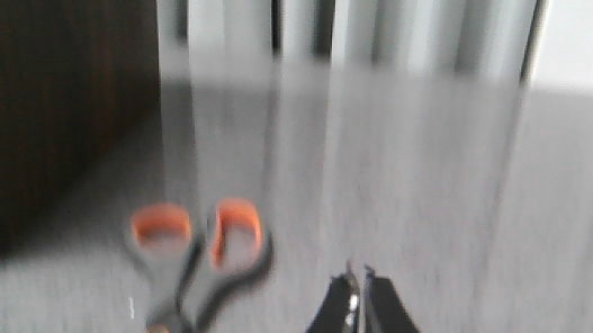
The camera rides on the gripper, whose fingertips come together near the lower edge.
Q1. Work out how far left or right the scissors at 186,282 is from the claw.
A1. 7.4 cm to the left

Q2. what's the forward distance to the scissors at 186,282 from the fingertips along the gripper's pointing direction
A2. roughly 10.3 cm

